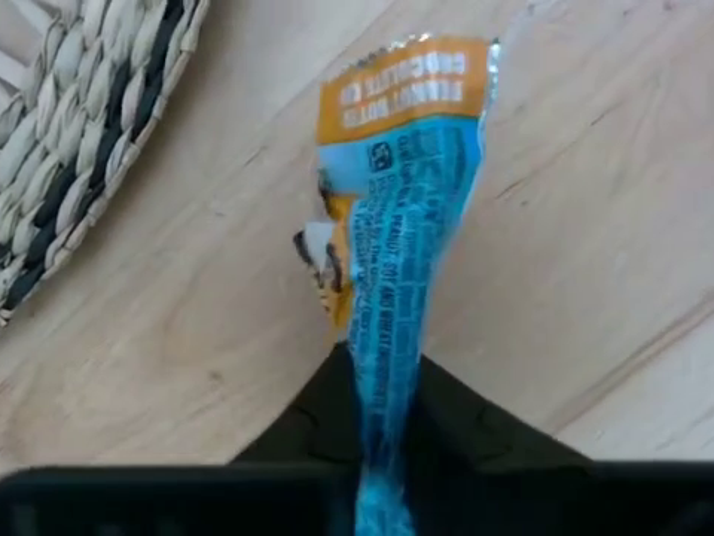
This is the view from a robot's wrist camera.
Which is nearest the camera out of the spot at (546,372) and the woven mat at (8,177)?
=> the woven mat at (8,177)
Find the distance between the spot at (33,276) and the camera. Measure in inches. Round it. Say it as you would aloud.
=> four inches
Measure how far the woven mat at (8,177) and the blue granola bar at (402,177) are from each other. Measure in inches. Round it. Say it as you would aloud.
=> three inches
